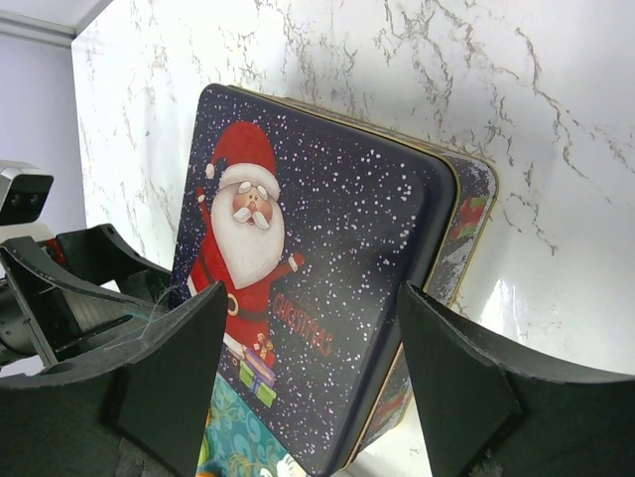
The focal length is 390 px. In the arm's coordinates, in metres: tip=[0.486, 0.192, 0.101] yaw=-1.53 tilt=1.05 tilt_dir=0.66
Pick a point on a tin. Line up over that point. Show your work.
Tin: at (328, 267)
Spot straight below the gripper: (348, 285)
Gap right in the picture ≈ -0.011 m
Gap up in the picture ≈ 0.006 m
Picture right, in the arm's axes = (cos(yaw), sin(yaw)) = (cos(-1.53), sin(-1.53)) = (0.041, -0.999)
Picture up, in the arm's axes = (-sin(yaw), cos(yaw)) = (0.999, 0.041)
Move = gap right × picture right + gap up × picture up = -0.011 × (0.041, -0.999) + 0.006 × (0.999, 0.041) = (0.006, 0.011) m
New position = tip + move = (0.486, 0.192) + (0.006, 0.011) = (0.492, 0.203) m
Length of the move = √(0.006² + 0.011²) = 0.013 m
Lined up to begin with (within 0.02 m)? 0.013 < 0.02, so yes
